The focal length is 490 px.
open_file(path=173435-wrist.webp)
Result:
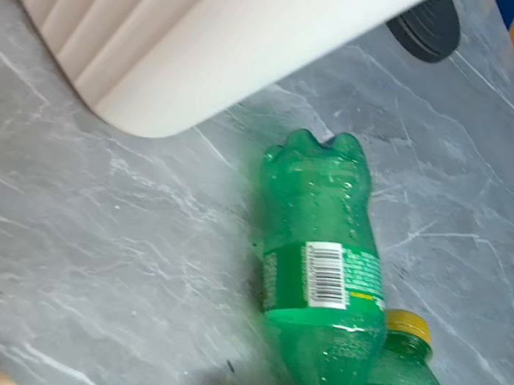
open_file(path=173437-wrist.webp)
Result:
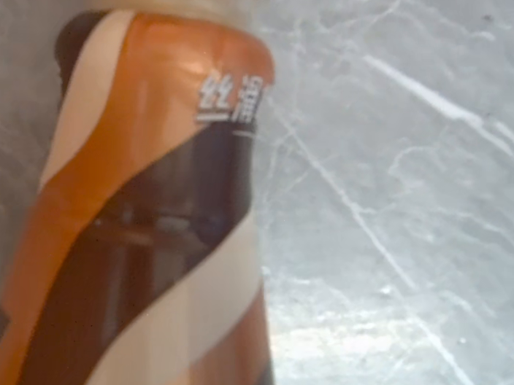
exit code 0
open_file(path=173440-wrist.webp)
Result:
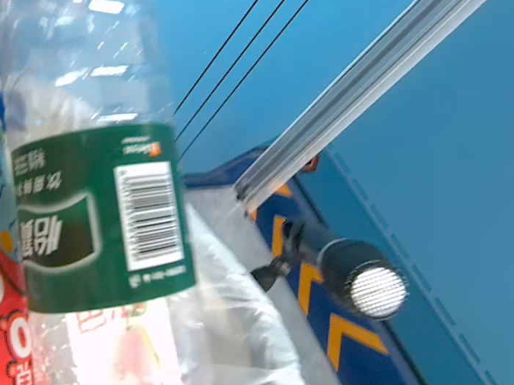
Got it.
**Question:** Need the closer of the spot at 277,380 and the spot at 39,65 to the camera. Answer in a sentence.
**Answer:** From the camera's viewpoint, the closer of the spot at 277,380 and the spot at 39,65 is the spot at 39,65.

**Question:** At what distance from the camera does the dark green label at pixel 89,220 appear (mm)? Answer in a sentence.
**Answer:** The dark green label at pixel 89,220 has a depth from the camera of 152 mm.

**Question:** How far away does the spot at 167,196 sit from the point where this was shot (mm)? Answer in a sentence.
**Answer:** The range from the camera to the spot at 167,196 is 169 mm.

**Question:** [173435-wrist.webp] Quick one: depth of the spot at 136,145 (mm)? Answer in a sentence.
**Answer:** Seen from the camera, the spot at 136,145 lies at a depth of 277 mm.

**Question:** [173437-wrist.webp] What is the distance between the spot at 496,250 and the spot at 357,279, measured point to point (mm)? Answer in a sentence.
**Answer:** Going straight from the spot at 496,250 to the spot at 357,279 covers 35 mm.

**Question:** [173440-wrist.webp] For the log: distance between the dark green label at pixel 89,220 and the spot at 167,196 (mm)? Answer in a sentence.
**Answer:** The estimated distance from the spot at 167,196 to the dark green label at pixel 89,220 is 29 mm.

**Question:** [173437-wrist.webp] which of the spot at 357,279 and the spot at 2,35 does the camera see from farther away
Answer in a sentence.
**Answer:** Of the spot at 357,279 and the spot at 2,35, the more distant from the viewpoint is the spot at 357,279.

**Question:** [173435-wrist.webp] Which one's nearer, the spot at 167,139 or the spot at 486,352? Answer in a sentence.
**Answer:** Of the spot at 486,352 and the spot at 167,139, the one nearer the lens is the spot at 167,139.

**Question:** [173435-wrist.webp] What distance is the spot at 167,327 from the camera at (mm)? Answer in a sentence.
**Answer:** From where the picture was taken, the spot at 167,327 is about 265 mm away.

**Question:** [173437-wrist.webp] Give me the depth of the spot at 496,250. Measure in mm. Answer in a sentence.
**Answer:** The camera sees the spot at 496,250 at a depth of 146 mm.

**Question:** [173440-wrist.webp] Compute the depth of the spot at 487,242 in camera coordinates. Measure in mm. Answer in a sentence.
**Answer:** Relative to the camera, the spot at 487,242 sits at a depth of 703 mm.

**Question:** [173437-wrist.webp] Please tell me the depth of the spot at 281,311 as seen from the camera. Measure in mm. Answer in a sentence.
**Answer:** From the lens, the spot at 281,311 is about 133 mm away.

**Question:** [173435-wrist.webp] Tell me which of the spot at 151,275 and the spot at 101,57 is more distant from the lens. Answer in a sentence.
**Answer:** Between the spot at 151,275 and the spot at 101,57, the greater distance from the camera belongs to the spot at 151,275.

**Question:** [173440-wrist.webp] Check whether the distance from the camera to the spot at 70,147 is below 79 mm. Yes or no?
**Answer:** no

